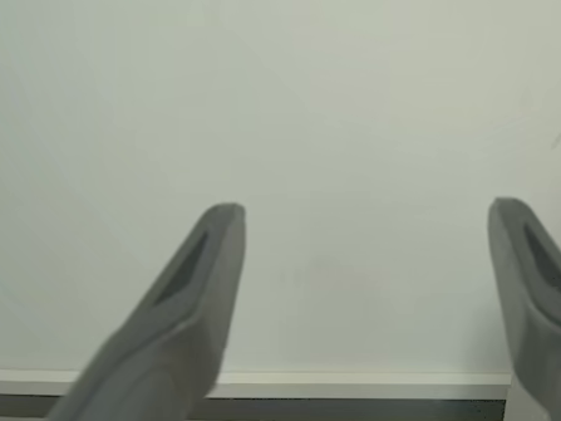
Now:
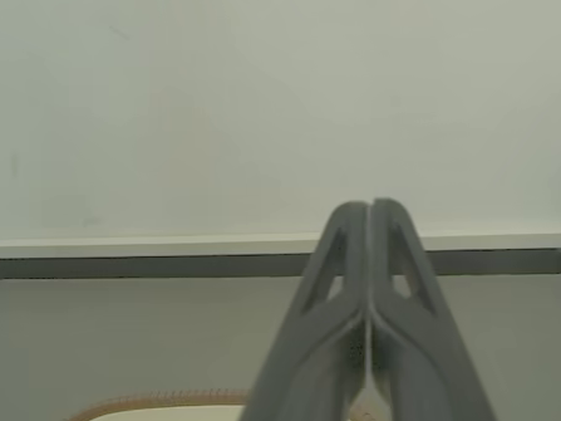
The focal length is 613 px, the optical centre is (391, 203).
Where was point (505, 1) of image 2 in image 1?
[369, 129]
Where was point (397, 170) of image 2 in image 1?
[239, 308]
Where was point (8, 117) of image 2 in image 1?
out of view
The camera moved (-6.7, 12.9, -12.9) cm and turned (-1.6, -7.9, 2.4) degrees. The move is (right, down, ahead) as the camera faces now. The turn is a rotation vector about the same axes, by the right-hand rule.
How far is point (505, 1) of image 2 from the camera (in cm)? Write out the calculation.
In image 1: (369, 129)
Lens distortion: small
Without the rotation = (369, 129) rotated by (1.6, 7.9, -2.4) degrees = (450, 110)
Disparity in y = 110 - 1 = 109 px
Pixels from centre = 110 - 203 = -93 px
Depth = (focal length * move down - pixels from centre * move ahead) / disparity = (613 * 12.9 - (-93) * (-12.9)) / 109 = (7907.7 - 1199.7) / 109 = 6708 / 109 = 61.5 cm
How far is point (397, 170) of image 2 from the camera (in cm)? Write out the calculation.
In image 1: (239, 308)
Lens distortion: small
Without the rotation = (239, 308) rotated by (1.6, 7.9, -2.4) degrees = (331, 293)
Disparity in y = 293 - 170 = 123 px
Pixels from centre = 293 - 203 = 90 px
Depth = (focal length * move down - pixels from centre * move ahead) / disparity = (613 * 12.9 - 90 * (-12.9)) / 123 = (7907.7 - (-1161)) / 123 = 9068.7 / 123 = 73.7 cm
